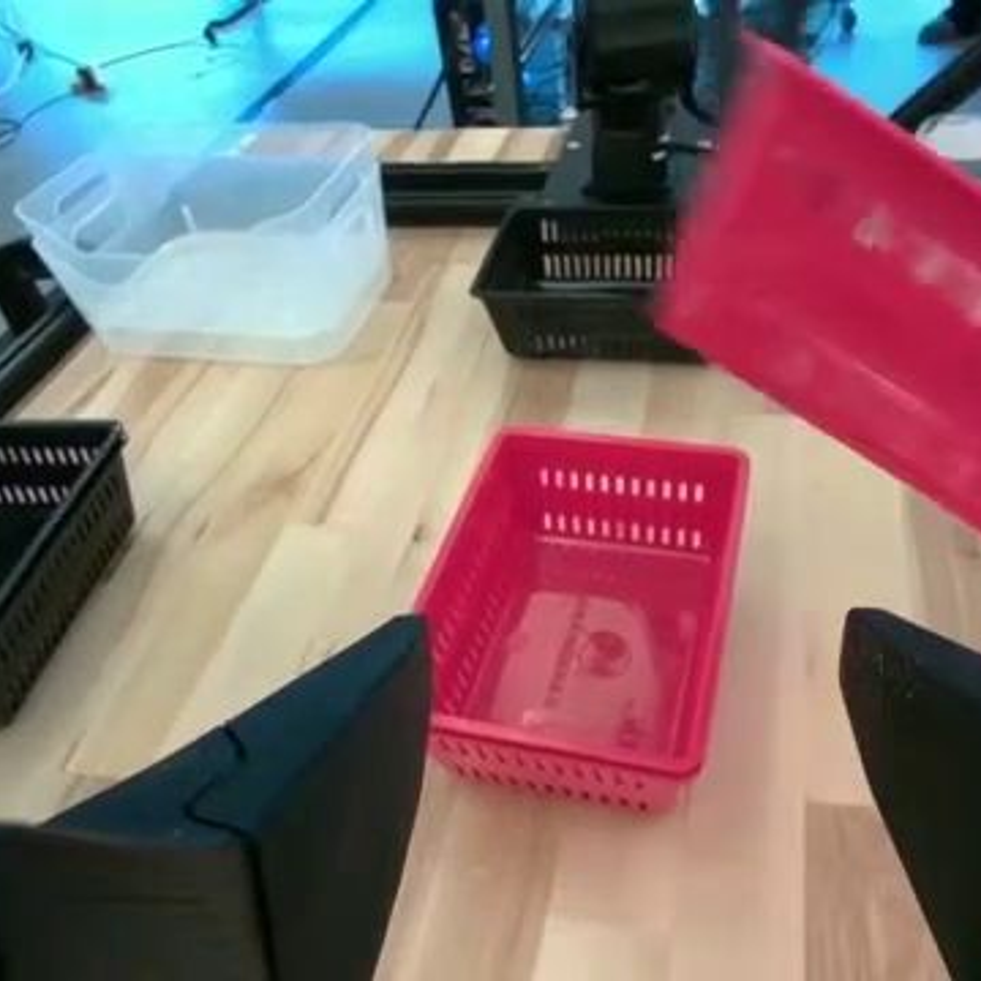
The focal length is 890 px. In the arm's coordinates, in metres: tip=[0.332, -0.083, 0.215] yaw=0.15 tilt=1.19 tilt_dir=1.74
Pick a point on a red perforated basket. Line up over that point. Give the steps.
Red perforated basket: pixel (579, 587)
Spot straight below the gripper: below the image
Offset right in the image ≈ -0.010 m
Offset up in the image ≈ 0.208 m
Image right, in the arm's axes = (cos(yaw), sin(yaw)) = (cos(0.15), sin(0.15)) = (0.989, 0.149)
Image up, in the arm's axes = (-sin(yaw), cos(yaw)) = (-0.149, 0.989)
Move = offset right × image right + offset up × image up = -0.010 × (0.989, 0.149) + 0.208 × (-0.149, 0.989) = (-0.041, 0.204) m
New position = tip + move = (0.332, -0.083) + (-0.041, 0.204) = (0.291, 0.121) m
Distance to move = √((-0.041)² + 0.204²) = 0.208 m
Lined up before moving (within 0.02 m)? 0.208 ≥ 0.02, so no
